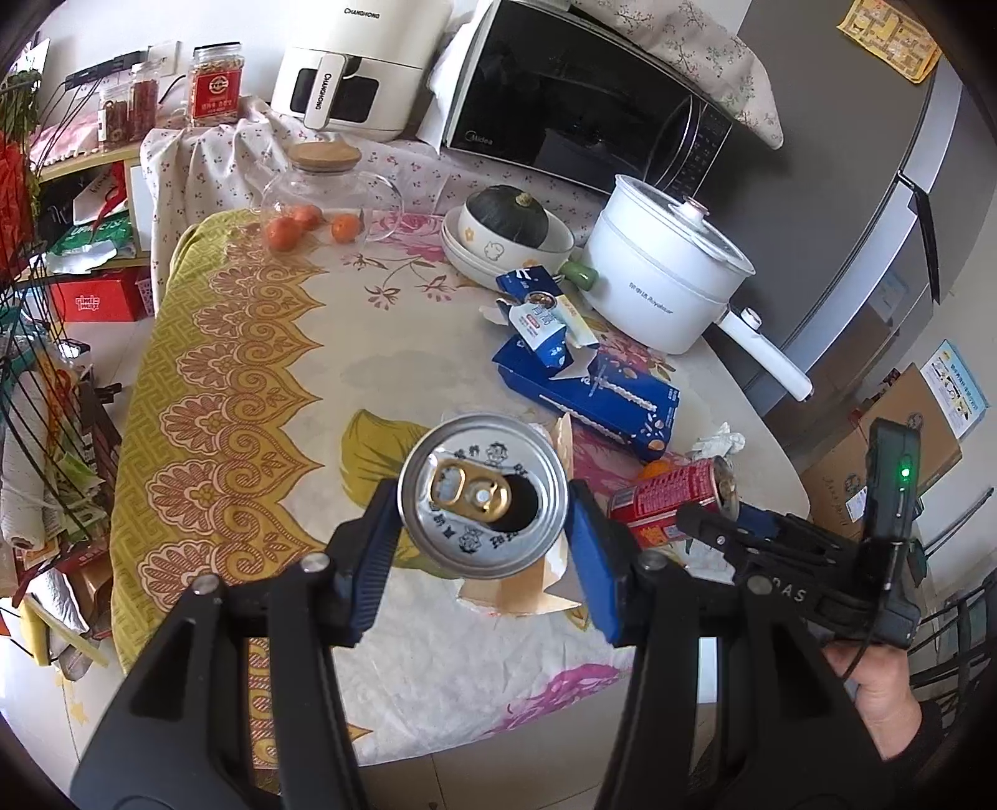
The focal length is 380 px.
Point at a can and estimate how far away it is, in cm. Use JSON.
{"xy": [483, 485], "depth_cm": 10.1}
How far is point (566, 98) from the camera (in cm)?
40.7
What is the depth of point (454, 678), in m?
0.182
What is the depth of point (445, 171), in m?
0.497
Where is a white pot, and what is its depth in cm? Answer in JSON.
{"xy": [670, 271], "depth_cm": 39.8}
